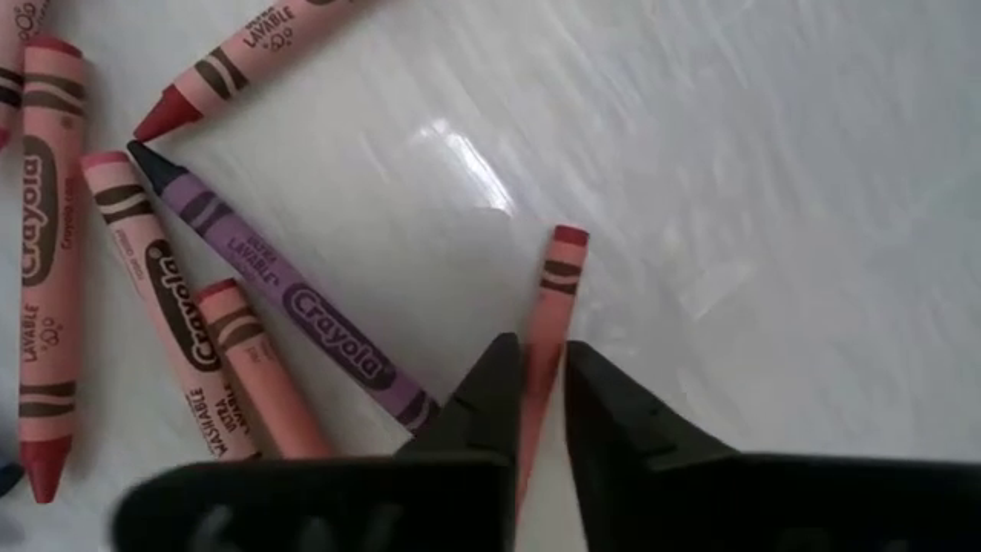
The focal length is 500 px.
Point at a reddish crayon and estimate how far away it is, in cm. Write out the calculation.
Location: (52, 59)
Edges: (49, 500), (56, 39)
Span in pixels = √((56 − 49)² + (500 − 39)²) = 461 px
True span ≈ 9.3 cm
Distance from the camera = focal length × true span / span in pixels = 500 × 9.3 / 461 = 10.1 cm
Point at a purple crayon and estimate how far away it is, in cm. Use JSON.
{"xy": [267, 270], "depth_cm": 10.1}
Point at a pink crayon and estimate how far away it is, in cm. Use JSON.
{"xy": [124, 206], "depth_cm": 9.8}
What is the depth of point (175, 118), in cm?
10.2
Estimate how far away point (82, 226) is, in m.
0.102
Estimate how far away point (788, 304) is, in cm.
11.0
